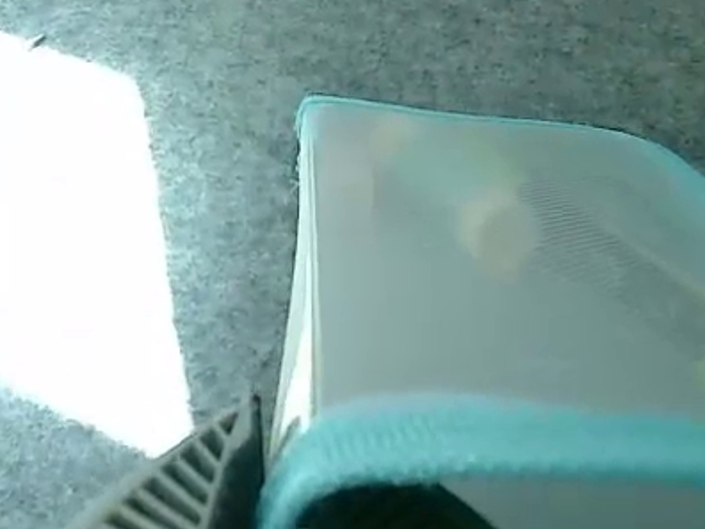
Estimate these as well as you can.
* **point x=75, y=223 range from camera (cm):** 26.6
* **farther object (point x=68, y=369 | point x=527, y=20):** point x=527, y=20
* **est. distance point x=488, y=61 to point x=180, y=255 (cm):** 12.9
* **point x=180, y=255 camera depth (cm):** 25.9
